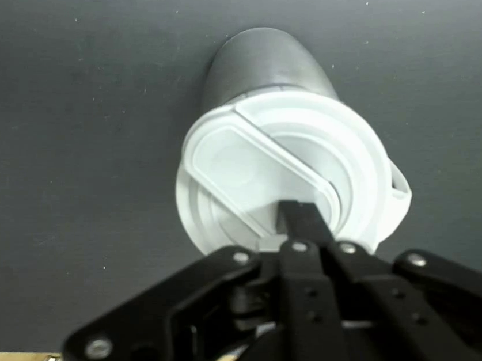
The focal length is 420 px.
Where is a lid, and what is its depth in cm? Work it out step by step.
Pixel: (281, 145)
Edges: (178, 172), (390, 169)
Size in the image = √((390 − 178)² + (172 − 169)²) = 212 px
Real size ≈ 8.7 cm
Distance = focal length × real size ÷ size in the image = 420 × 8.7 ÷ 212 = 17.2 cm
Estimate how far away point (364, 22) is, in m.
0.369
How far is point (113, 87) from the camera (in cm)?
39.5
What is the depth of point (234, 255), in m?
0.120
